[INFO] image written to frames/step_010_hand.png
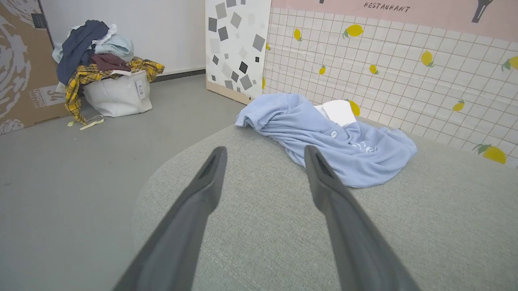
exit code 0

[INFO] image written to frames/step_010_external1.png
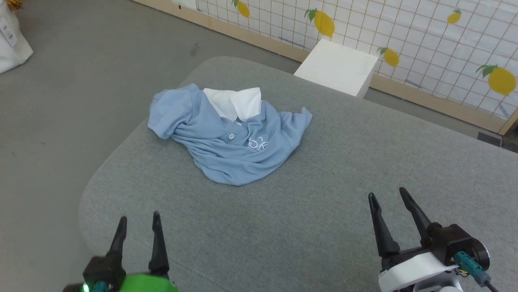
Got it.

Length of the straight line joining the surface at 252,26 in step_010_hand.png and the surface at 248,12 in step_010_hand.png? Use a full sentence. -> A string stretched from the surface at 252,26 in step_010_hand.png to the surface at 248,12 in step_010_hand.png would measure 75 mm.
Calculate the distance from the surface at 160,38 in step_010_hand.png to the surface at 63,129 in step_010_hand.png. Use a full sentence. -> The vector from the surface at 160,38 in step_010_hand.png to the surface at 63,129 in step_010_hand.png has a length of 941 mm.
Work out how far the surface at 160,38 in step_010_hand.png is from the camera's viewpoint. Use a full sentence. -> Seen from the camera, the surface at 160,38 in step_010_hand.png lies at a depth of 1546 mm.
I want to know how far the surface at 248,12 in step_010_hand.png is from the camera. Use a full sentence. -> The surface at 248,12 in step_010_hand.png appears at a camera distance of 1132 mm.
